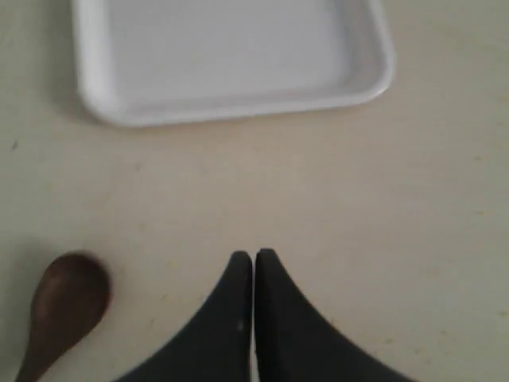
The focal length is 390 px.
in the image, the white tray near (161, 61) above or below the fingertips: Above.
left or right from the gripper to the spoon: Left.
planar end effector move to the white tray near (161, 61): Left: 5.6 cm and up: 5.1 cm.
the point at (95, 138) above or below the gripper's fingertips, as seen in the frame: Above.
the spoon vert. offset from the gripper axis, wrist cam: Down: 6.0 cm.
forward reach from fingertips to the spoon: 7.0 cm.
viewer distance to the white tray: 25.4 cm.
